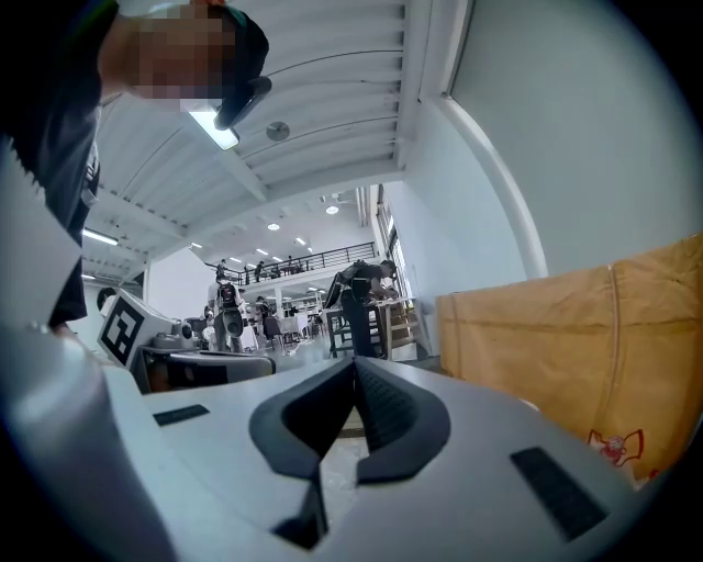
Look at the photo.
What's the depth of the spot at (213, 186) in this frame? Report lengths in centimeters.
173.9 centimeters.

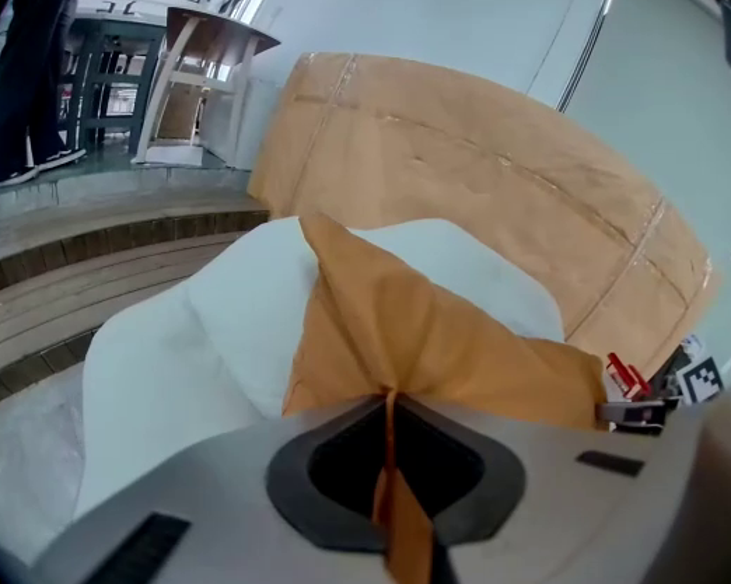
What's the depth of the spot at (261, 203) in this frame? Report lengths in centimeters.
101.9 centimeters.

